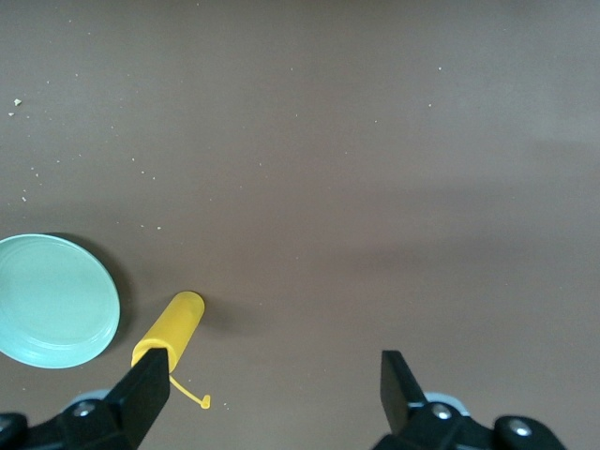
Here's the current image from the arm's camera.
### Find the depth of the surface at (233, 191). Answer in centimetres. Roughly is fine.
48 cm

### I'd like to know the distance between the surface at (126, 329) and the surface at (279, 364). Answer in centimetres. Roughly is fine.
23 cm

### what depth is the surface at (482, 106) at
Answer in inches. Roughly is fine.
18 in

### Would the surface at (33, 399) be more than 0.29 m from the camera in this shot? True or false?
true

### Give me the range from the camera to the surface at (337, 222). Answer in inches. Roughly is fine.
19 in

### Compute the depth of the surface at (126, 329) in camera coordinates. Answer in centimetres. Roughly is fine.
53 cm

